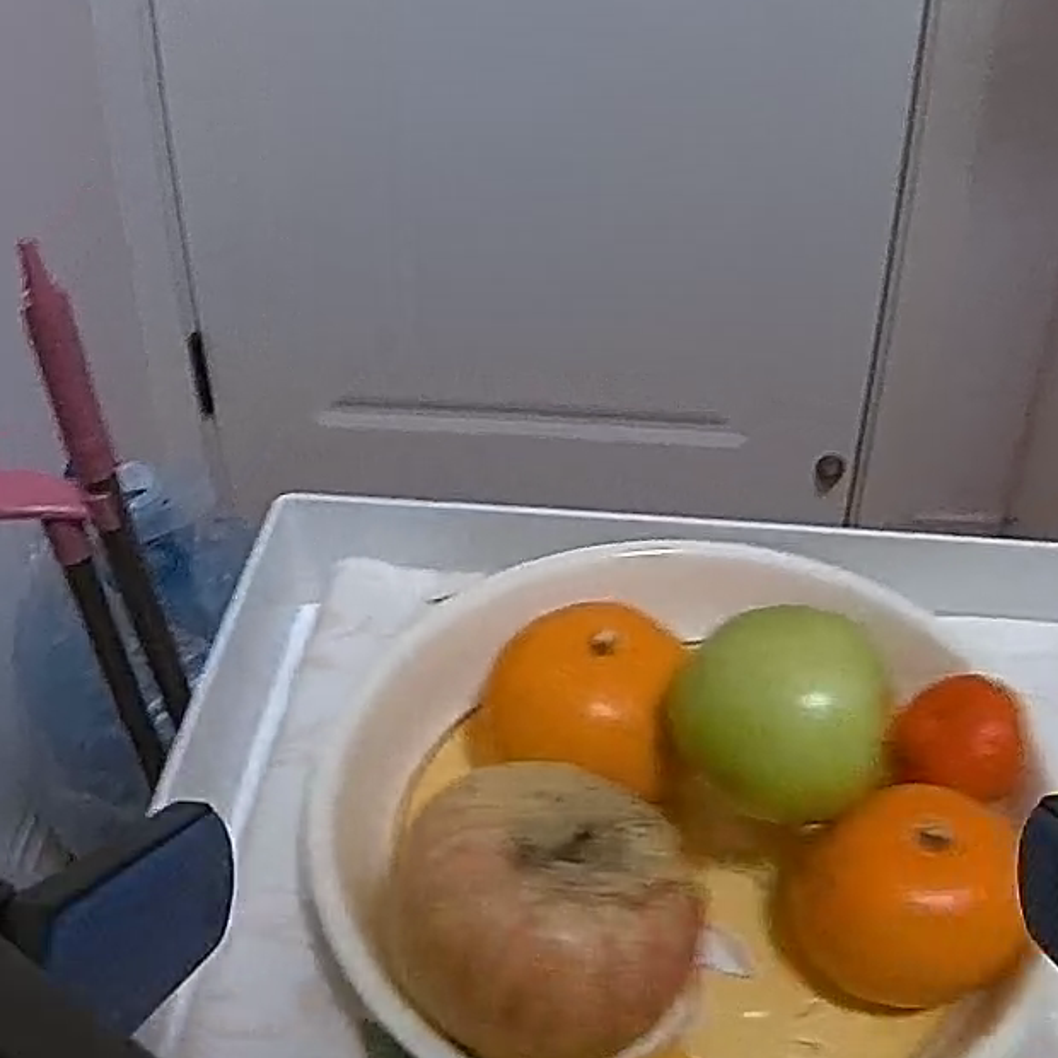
To drag the green apple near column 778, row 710 away from the centre of the photo, which way should it be pulled, left or right? Format: JSON Answer: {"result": "right"}
If the image is split into two equal columns numbered 0 and 1 from the left, which holds the green apple, column 1 or column 0? Format: JSON Answer: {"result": "column 1"}
